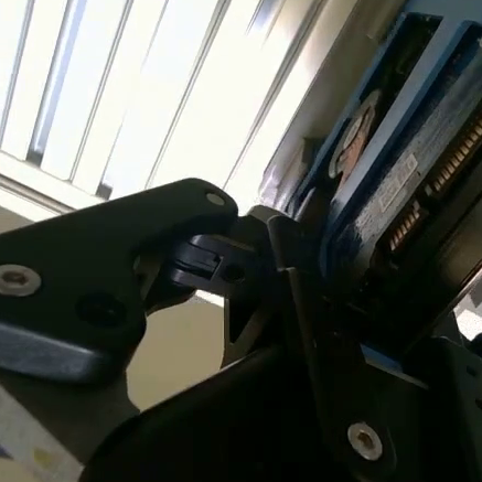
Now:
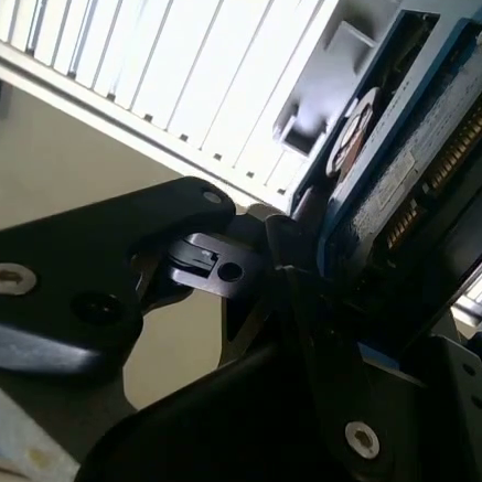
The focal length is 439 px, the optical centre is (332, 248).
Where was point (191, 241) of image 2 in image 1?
moved
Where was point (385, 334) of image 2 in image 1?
moved
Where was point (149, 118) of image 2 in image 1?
[36, 157]
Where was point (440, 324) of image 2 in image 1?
on the gripper
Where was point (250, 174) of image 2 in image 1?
hidden
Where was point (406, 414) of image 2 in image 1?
on the gripper
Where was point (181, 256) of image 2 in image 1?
moved
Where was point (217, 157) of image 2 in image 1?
hidden
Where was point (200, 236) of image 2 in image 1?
moved
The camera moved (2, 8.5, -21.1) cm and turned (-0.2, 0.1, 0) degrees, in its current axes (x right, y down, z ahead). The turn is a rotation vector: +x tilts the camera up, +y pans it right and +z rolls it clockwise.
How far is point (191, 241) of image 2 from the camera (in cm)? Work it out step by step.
Match in image 1: it moved, so can't triangulate
Depth: about 10.3 cm
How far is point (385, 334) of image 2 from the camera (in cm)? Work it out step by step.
Match in image 1: it moved, so can't triangulate
Depth: about 11.1 cm
